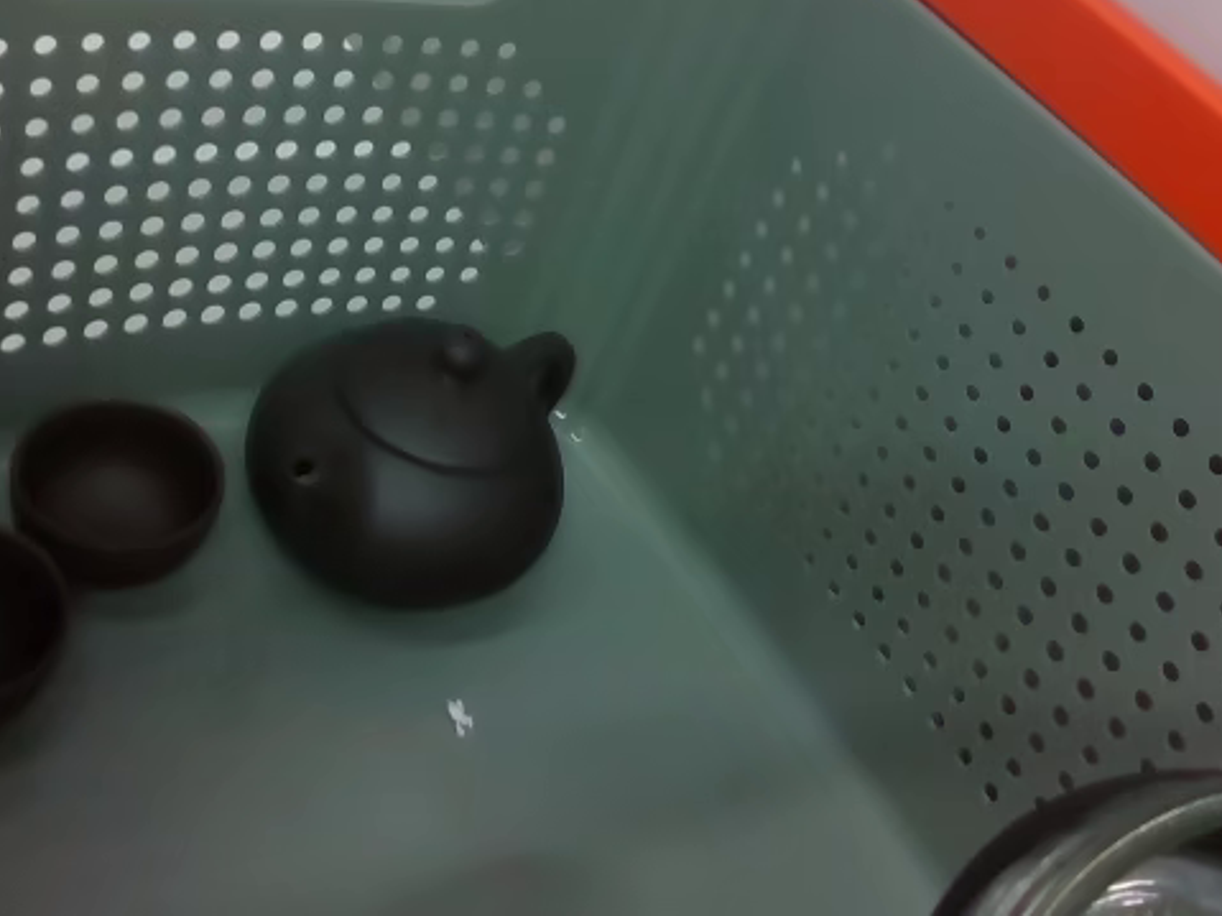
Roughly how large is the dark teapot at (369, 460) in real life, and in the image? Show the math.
Physical size: about 7.9 cm
Endpoints: (245, 451), (563, 475)
Apparent size = sqrt((563 - 245)^2 + (475 - 451)^2) = 319 px
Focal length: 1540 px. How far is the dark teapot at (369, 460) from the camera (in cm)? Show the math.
Distance from the camera = focal length * physical size / apparent size = 1540 * 7.9 / 319 = 38.1 cm
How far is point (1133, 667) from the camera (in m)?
0.32
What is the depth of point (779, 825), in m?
0.37
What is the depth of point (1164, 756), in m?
0.31
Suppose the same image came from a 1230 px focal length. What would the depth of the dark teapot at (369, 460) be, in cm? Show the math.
Distance from the camera = focal length * physical size / apparent size = 1230 * 7.9 / 319 = 30.5 cm
